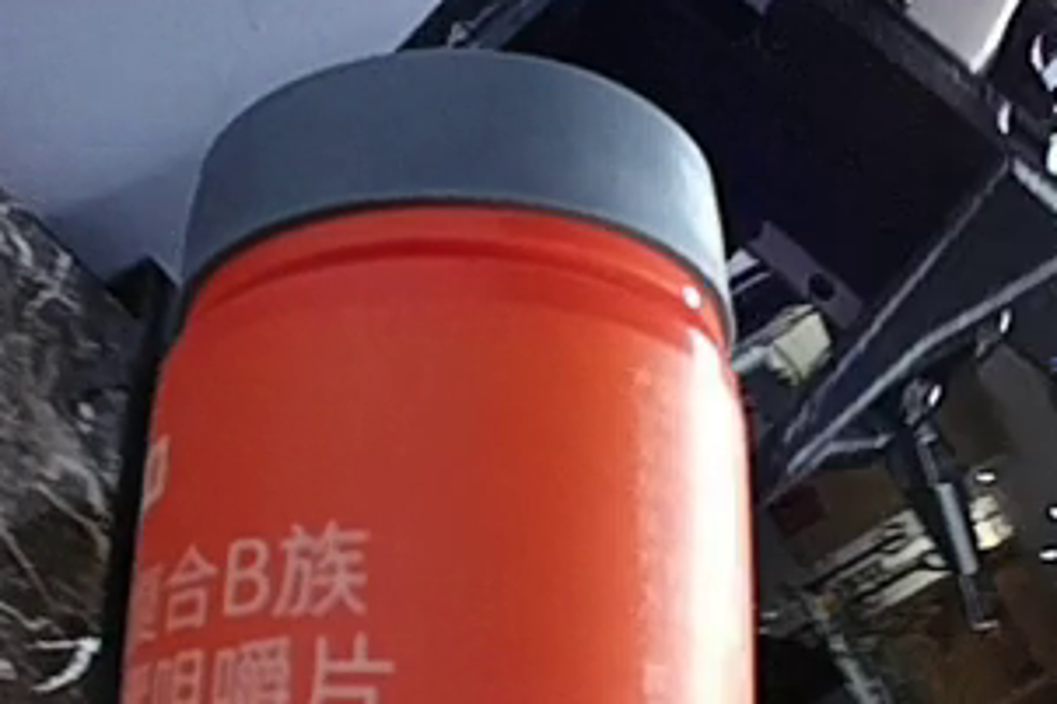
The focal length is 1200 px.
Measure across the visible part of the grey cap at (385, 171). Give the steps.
Physical size ≈ 4.3 cm
Edges: (204, 163), (711, 187)
Size in the image = √((711 − 204)² + (187 − 163)²) = 508 px
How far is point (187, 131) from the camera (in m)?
0.760
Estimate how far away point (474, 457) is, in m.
0.077
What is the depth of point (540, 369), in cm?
8.0
